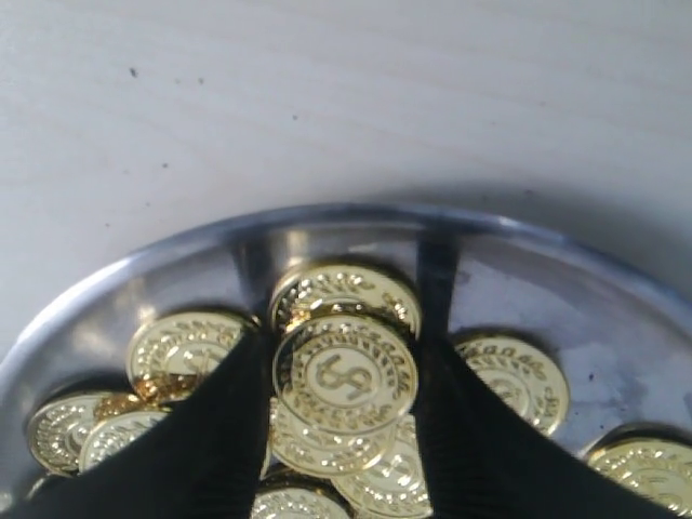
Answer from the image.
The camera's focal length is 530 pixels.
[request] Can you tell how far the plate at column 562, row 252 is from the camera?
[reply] 10.9 cm.
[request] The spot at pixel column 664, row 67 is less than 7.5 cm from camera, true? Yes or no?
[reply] No.
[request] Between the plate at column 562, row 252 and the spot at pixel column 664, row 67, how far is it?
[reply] 4.0 cm.
